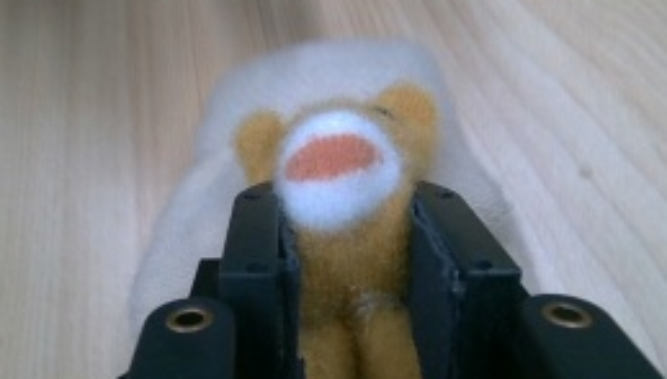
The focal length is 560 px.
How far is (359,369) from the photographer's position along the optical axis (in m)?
0.087

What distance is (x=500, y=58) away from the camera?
8.51 inches

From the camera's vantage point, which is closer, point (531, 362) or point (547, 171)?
point (531, 362)

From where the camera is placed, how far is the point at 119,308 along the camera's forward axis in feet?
0.577

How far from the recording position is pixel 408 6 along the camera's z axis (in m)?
0.232

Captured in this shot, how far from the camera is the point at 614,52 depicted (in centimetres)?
21.4

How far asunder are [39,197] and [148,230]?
0.046 m

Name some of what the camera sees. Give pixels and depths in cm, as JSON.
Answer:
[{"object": "small yellow plush bear", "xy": [343, 215], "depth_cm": 8.5}]

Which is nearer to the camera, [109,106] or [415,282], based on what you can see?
[415,282]

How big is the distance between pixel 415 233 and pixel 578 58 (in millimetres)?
159

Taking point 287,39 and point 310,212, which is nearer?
point 310,212

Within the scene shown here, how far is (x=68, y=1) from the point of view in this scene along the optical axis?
248mm

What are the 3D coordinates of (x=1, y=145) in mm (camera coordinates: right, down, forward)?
(-131, -17, 211)

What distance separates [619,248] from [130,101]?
181mm

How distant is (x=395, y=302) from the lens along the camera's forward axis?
90mm

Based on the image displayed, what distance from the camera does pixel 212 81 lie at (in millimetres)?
220

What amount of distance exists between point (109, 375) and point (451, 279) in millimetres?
132

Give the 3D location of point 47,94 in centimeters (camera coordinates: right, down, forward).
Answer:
(-11.8, -3.9, 22.2)
